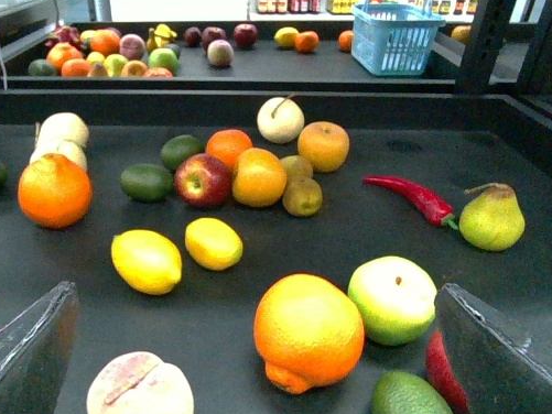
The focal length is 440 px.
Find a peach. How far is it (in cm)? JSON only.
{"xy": [140, 399], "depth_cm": 31.8}
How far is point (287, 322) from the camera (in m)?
0.37
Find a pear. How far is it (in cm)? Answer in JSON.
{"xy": [491, 217], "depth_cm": 56.8}
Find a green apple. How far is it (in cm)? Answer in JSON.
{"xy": [393, 300], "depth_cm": 41.5}
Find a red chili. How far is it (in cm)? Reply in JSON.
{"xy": [409, 197], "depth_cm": 68.9}
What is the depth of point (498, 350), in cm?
8.0
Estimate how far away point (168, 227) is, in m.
0.63
